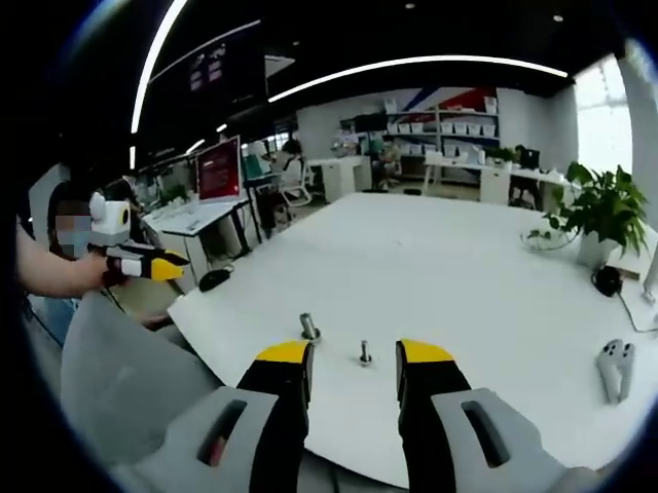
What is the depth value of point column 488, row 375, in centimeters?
24.3 cm
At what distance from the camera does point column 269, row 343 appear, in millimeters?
369 mm
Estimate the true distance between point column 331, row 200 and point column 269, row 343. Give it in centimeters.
356.5 cm
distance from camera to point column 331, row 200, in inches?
149.3 in
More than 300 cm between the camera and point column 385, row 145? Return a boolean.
true
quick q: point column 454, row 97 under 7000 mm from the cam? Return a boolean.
true
